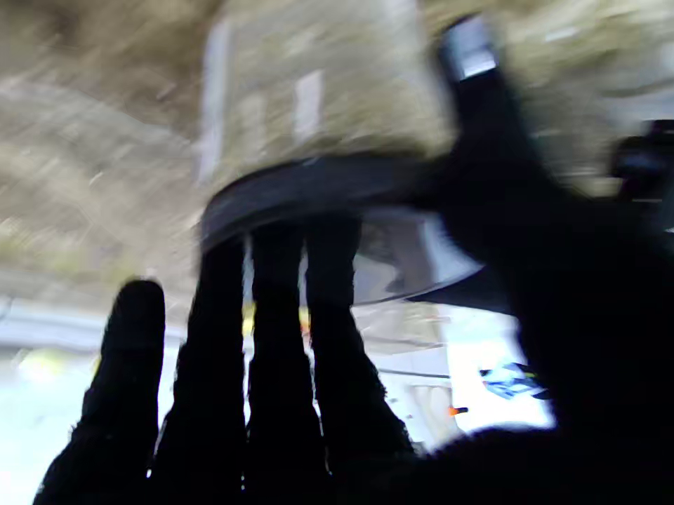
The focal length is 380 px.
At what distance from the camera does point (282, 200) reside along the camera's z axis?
82 millimetres

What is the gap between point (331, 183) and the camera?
0.082m

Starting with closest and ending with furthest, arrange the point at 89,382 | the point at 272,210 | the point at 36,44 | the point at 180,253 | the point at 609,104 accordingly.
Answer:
the point at 272,210 < the point at 36,44 < the point at 609,104 < the point at 180,253 < the point at 89,382

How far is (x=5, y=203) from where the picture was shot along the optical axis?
22.0 centimetres

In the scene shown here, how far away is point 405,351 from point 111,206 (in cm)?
69.5

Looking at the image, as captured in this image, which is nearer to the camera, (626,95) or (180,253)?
(626,95)

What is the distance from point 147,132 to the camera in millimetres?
179

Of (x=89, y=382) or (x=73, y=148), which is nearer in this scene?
(x=73, y=148)

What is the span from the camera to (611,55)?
0.572 ft

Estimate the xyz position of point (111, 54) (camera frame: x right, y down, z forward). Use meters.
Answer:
(-0.088, -0.078, 0.139)

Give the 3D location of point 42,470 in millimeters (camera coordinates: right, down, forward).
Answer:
(-311, 231, 368)

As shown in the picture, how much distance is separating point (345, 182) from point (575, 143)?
0.200m

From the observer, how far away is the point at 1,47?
0.129 metres

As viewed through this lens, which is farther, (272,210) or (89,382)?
(89,382)

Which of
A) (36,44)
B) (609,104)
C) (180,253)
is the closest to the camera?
(36,44)

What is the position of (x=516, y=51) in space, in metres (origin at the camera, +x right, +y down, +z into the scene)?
(0.073, -0.083, 0.166)

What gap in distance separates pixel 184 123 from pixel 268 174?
4.54 inches

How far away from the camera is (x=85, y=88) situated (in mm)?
151

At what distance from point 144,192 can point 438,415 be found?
0.758 meters

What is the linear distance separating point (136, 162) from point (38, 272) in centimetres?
22.4

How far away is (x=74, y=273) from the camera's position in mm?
338

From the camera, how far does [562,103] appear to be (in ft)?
0.647
